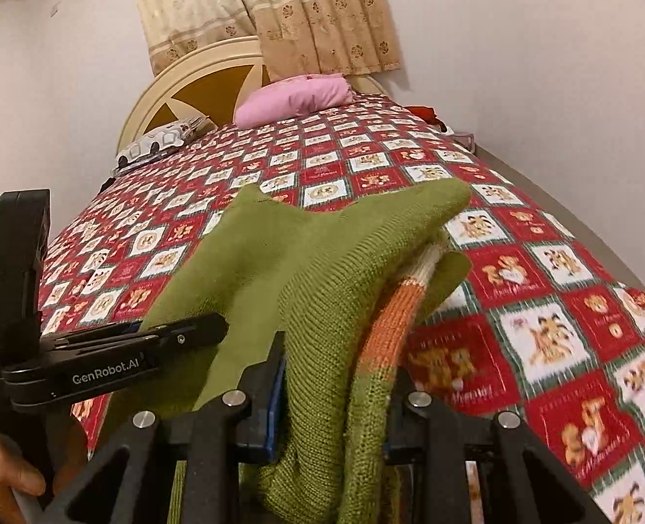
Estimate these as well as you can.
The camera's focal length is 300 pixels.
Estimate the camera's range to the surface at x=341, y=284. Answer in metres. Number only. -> 0.09
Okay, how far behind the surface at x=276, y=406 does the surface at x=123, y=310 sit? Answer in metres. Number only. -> 0.29
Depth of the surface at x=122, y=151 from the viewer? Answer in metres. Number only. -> 1.43
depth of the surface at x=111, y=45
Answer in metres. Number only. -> 1.26
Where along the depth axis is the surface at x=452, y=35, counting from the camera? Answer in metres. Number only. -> 1.40
